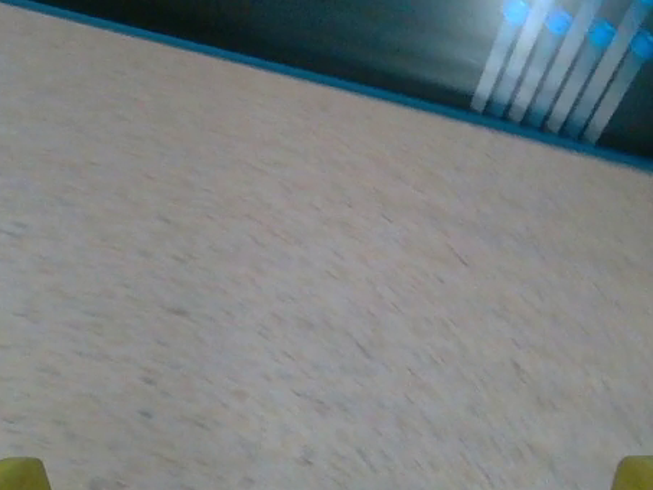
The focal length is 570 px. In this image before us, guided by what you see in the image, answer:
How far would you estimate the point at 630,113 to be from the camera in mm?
514

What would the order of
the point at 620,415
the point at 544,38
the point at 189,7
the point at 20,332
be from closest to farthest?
the point at 20,332, the point at 620,415, the point at 544,38, the point at 189,7

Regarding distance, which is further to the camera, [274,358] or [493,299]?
[493,299]

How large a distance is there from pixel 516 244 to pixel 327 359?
0.174m

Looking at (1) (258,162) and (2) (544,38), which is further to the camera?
(2) (544,38)

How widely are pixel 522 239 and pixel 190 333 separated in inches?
9.33

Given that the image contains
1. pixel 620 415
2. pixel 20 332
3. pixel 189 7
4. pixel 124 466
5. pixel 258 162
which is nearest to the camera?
pixel 124 466

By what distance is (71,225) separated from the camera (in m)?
0.323

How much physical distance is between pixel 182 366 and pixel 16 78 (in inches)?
11.51

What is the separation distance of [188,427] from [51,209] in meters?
0.166

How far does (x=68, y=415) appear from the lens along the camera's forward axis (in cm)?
23.9

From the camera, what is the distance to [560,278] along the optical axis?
0.368 metres

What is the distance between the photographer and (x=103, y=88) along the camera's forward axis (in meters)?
0.438

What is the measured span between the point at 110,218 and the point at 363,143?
0.204m

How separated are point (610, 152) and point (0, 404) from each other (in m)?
0.529

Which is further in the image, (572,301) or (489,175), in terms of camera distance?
(489,175)

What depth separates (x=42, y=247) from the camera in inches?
12.08

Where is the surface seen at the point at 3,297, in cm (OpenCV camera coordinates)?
(-16.2, 2.6, 27.8)

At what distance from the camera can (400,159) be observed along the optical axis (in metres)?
0.441

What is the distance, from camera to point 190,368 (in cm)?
26.8

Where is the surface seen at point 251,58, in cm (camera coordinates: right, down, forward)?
(-7.1, -17.6, 54.1)

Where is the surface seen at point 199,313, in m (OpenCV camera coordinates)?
(-0.066, 0.036, 0.294)

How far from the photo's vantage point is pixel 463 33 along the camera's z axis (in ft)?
1.637
